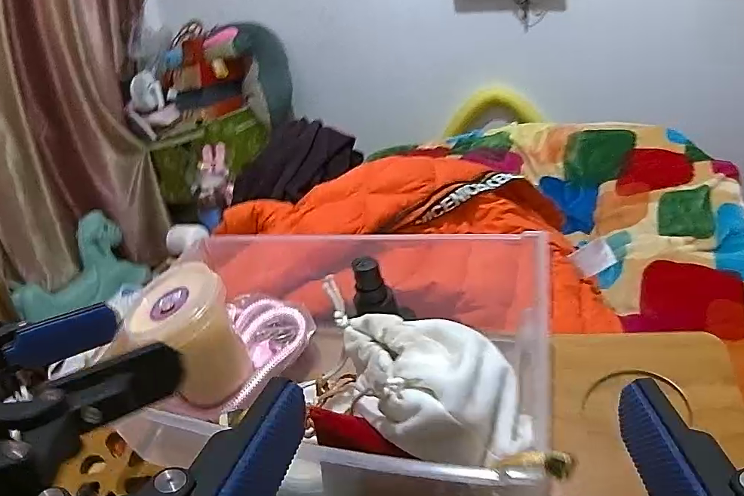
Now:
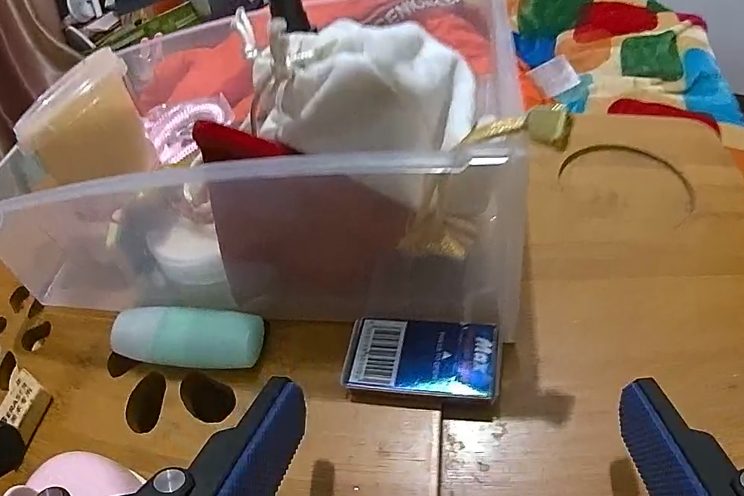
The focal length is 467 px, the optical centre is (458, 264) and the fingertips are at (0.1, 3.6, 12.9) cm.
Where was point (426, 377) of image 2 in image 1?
out of view
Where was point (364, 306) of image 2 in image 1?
out of view
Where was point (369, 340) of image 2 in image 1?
out of view
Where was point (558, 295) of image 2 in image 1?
out of view
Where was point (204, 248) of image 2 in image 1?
[308, 471]
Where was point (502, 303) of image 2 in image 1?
out of view
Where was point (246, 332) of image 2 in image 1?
out of view
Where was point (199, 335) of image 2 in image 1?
out of view
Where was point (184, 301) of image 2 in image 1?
out of view
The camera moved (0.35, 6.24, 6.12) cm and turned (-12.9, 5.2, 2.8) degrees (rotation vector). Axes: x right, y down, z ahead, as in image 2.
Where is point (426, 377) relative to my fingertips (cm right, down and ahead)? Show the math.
Match in image 1: out of view, so can't triangulate
Depth by eye ≈ 14.1 cm
Right of the camera = (x - centre x) · depth / focal length = (426 - 458) · 14.1 / 467 = -1.0 cm
Down from the camera = (y - centre y) · depth / focal length = (377 - 264) · 14.1 / 467 = 3.4 cm
Offset = (right, down, depth) - fingertips = (-1.0, 3.4, 14.1) - (0.1, 3.6, 12.9) = (-1.1, -0.2, 1.2) cm
Is that point where the fingertips would close? maybe
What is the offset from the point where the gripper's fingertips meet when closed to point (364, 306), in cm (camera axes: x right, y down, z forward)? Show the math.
Match in image 1: out of view, so can't triangulate
Depth by eye ≈ 15.6 cm
Right of the camera = (x - centre x) · depth / focal length = (364 - 458) · 15.6 / 467 = -3.1 cm
Down from the camera = (y - centre y) · depth / focal length = (306 - 264) · 15.6 / 467 = 1.4 cm
Offset = (right, down, depth) - fingertips = (-3.1, 1.4, 15.6) - (0.1, 3.6, 12.9) = (-3.2, -2.2, 2.7) cm
Is that point where the fingertips would close? no
